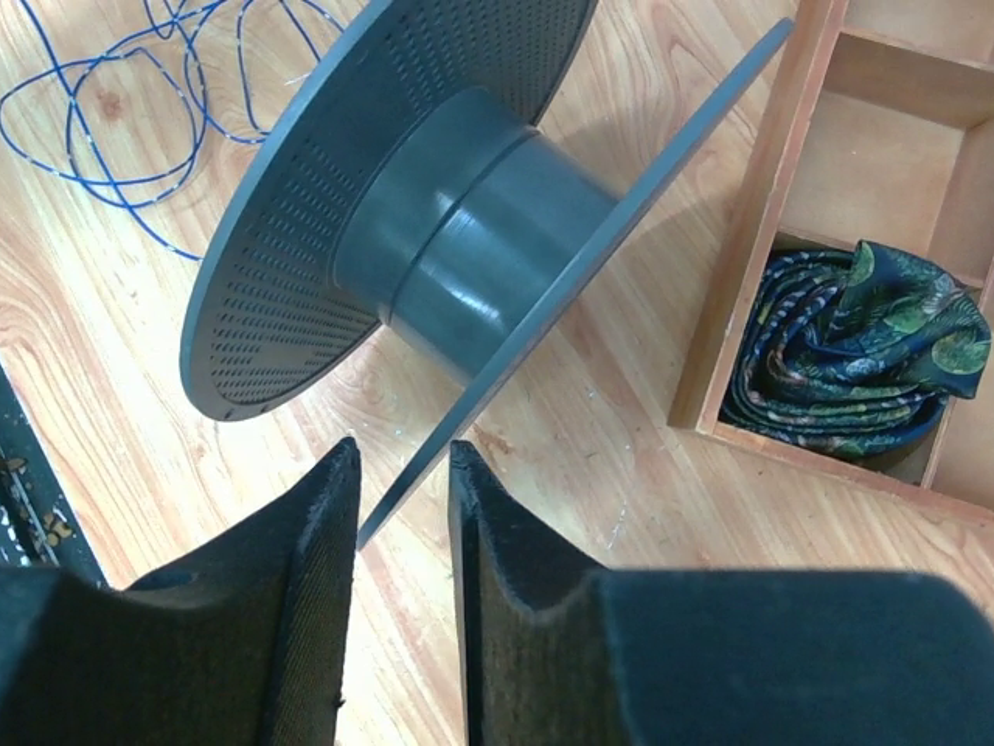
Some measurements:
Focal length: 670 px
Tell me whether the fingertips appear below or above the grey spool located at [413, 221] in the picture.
below
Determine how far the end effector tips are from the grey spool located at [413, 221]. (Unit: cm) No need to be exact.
6 centimeters
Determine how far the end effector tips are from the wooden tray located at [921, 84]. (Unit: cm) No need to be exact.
29 centimeters
